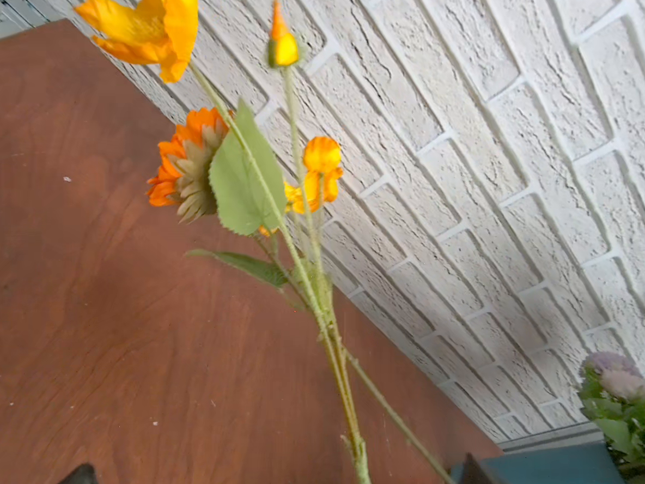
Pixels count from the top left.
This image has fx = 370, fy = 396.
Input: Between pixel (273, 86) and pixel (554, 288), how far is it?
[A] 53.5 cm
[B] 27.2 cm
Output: A
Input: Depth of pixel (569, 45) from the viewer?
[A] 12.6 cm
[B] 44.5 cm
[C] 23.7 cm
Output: B
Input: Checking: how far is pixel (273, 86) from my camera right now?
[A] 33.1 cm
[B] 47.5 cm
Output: B
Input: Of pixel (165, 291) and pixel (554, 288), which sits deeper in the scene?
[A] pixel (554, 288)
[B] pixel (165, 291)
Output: A
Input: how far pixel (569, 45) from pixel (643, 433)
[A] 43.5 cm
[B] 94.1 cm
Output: A
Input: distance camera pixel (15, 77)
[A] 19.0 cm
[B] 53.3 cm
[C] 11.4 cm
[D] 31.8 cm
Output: D
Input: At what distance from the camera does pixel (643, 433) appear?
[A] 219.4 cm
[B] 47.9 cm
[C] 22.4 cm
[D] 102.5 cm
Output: B
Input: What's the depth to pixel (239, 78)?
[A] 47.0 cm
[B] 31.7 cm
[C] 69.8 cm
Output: A
